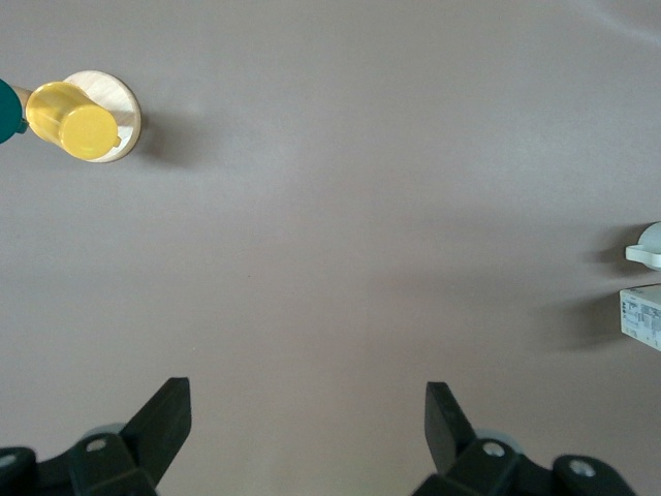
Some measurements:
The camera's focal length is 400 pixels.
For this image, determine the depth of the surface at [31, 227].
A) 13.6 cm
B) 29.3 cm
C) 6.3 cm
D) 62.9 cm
D) 62.9 cm
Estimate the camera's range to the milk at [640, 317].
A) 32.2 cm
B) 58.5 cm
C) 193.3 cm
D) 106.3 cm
B) 58.5 cm
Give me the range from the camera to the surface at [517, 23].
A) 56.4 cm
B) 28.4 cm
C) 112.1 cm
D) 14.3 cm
A) 56.4 cm
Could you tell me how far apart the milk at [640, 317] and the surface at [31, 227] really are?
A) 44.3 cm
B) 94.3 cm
B) 94.3 cm
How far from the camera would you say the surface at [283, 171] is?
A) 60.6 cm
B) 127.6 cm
A) 60.6 cm
